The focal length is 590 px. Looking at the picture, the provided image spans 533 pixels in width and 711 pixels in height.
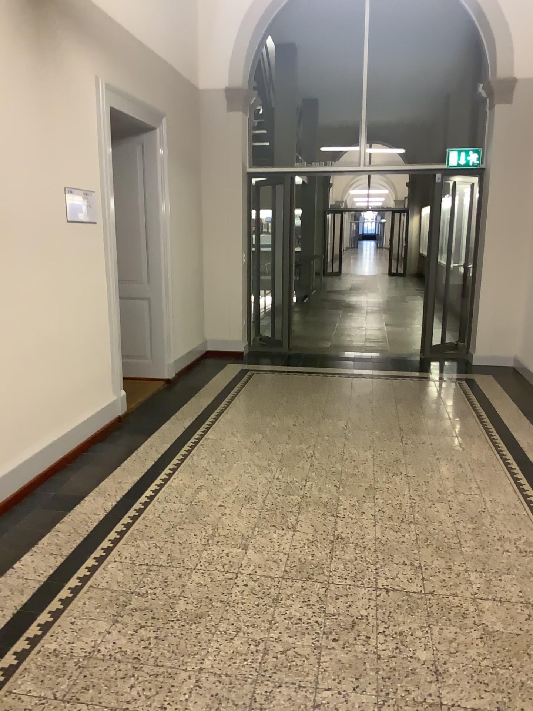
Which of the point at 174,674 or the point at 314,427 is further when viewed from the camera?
the point at 314,427

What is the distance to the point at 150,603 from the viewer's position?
7.79 feet

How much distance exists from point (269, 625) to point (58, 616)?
0.82 m

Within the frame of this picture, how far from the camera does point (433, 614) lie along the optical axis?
2.32 m

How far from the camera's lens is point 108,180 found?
4.35 metres

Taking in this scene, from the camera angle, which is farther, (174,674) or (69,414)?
(69,414)

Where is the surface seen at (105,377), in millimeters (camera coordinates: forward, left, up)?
(4438, 1204, -226)

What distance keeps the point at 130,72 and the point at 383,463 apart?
357 centimetres

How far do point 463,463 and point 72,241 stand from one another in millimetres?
2908

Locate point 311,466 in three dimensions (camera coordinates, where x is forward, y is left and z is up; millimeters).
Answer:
(3762, -291, -759)

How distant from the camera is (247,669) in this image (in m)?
2.04

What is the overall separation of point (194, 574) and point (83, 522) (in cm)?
78

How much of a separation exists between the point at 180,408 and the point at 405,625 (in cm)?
296

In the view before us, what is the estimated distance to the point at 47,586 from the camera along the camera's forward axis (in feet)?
8.11

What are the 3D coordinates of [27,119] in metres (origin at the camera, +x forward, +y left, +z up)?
(3.29, 1.32, 1.27)

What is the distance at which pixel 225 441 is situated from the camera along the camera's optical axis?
418cm

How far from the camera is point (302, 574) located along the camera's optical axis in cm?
257

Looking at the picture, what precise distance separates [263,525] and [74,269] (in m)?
2.07

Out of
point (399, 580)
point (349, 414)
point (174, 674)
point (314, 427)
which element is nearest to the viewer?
point (174, 674)

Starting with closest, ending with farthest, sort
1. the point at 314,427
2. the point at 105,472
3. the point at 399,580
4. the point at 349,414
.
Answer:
the point at 399,580, the point at 105,472, the point at 314,427, the point at 349,414

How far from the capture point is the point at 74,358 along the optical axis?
154 inches

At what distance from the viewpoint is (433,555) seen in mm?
2725

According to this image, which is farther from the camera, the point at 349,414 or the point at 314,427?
the point at 349,414
